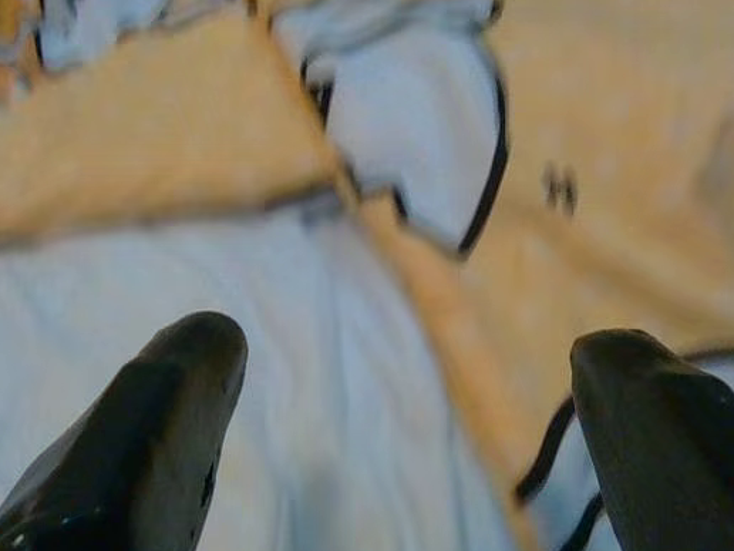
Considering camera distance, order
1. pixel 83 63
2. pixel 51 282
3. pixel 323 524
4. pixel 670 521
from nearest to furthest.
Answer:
pixel 670 521 → pixel 323 524 → pixel 51 282 → pixel 83 63

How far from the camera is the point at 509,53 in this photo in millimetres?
263

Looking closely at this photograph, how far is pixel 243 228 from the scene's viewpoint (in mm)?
249

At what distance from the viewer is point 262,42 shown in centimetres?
30.3

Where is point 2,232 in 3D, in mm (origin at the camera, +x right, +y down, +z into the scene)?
(-153, -18, 239)

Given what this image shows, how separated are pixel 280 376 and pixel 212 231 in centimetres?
8.0

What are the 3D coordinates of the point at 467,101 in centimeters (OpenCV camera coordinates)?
(4.3, -7.4, 25.1)

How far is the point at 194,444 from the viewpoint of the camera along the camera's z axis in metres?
0.077

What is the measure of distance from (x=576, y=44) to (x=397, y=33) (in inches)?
3.22

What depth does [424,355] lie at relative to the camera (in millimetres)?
209

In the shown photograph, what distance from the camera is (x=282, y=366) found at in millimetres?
205

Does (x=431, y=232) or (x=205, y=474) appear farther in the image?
(x=431, y=232)

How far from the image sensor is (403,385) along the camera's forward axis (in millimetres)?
202

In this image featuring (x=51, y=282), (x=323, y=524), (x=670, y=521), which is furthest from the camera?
(x=51, y=282)

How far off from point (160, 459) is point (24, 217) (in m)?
0.218

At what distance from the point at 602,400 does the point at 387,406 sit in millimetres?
114

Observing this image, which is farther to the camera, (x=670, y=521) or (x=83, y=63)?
(x=83, y=63)

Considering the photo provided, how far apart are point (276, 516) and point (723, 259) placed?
19.6 centimetres

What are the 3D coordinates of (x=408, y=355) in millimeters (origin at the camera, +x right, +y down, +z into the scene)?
(15, 29, 209)

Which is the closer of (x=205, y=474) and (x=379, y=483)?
(x=205, y=474)

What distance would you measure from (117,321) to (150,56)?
16.8 centimetres

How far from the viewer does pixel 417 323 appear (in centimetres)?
21.6

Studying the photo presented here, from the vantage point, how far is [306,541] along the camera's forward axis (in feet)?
0.552
